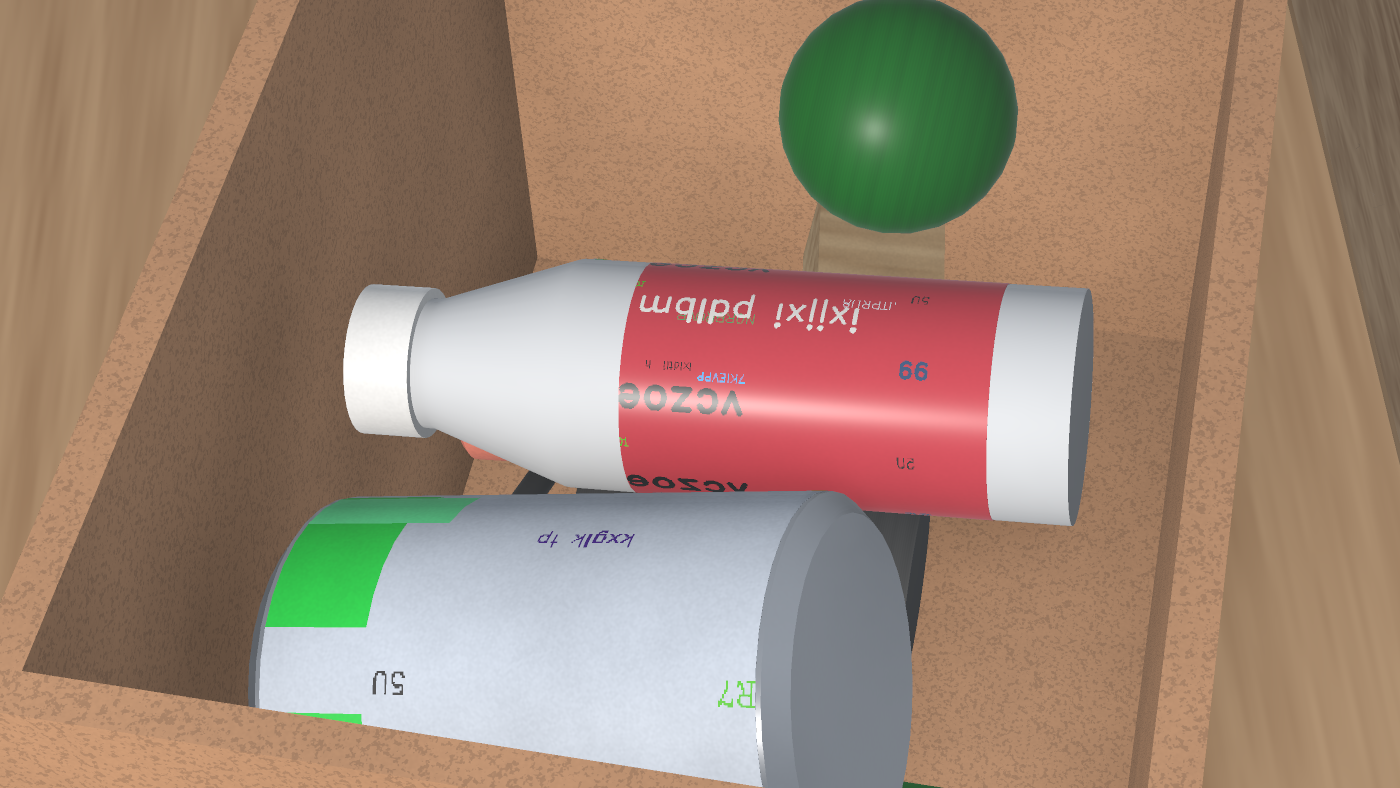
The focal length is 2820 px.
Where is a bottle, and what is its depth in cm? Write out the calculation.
Location: (746, 383)
Edge pixels: (344, 359), (1090, 407)
Apparent span = sqrt((1090 - 344)^2 + (407 - 359)^2) = 748 px
True span: about 14.5 cm
Distance from the camera = focal length * true span / apparent span = 2820 * 14.5 / 748 = 54.7 cm
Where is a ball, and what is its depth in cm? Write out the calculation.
Location: (898, 114)
Edge pixels: (779, 116), (1017, 116)
Apparent span = 1017 - 779 = 238 px
True span: about 5.6 cm
Distance from the camera = focal length * true span / apparent span = 2820 * 5.6 / 238 = 66.4 cm
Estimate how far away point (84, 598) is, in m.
0.49
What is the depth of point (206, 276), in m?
0.53
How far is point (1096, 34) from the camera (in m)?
0.69
